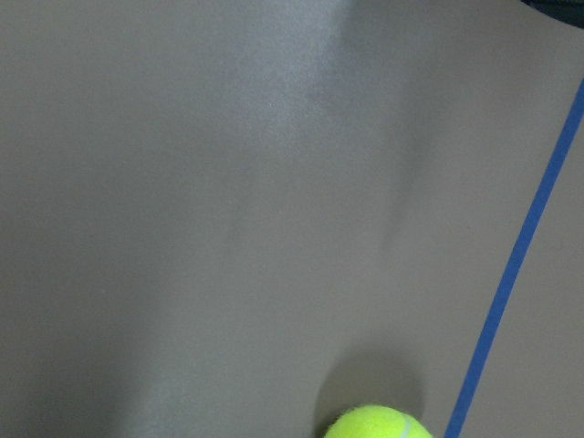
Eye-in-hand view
Prompt: how far apart pixel [474, 213] and pixel [559, 206]
(in cm) Round it. Digits only.
Response: 6

Prompt: Range to pixel [435, 264], in cm? Round it. Digits only.
Response: 27

Prompt: Given pixel [96, 212] and pixel [559, 206], return the one closer to the camera.
Response: pixel [96, 212]

Prompt: Checking: how far is pixel [255, 61] from pixel [435, 264], in cm? Round it. Digits only.
Response: 17

Prompt: Pixel [464, 88] — depth, in cm? Round it. Digits only.
Response: 27

Prompt: Distance of pixel [474, 213] from the lens, in cm? Round it. Digits only.
Response: 27

Prompt: Taking 20 centimetres as the threshold, is pixel [365, 180] beyond it from the camera?
Response: Yes

Prompt: the depth at pixel [255, 61], in cm? Round it. Digits only.
Response: 25

